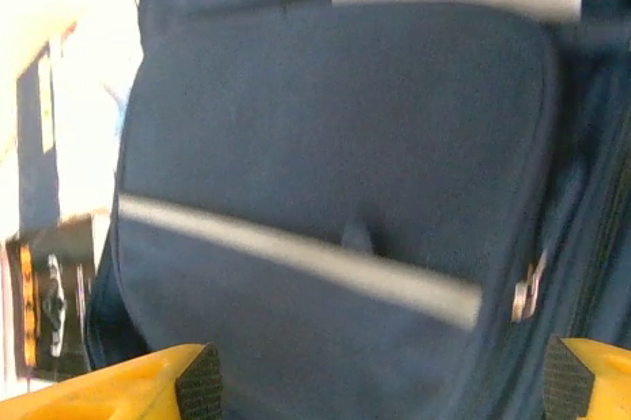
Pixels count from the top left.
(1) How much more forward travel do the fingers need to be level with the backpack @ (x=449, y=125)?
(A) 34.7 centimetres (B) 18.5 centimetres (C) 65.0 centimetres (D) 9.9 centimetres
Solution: D
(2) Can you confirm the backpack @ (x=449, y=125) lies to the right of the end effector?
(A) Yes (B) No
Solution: A
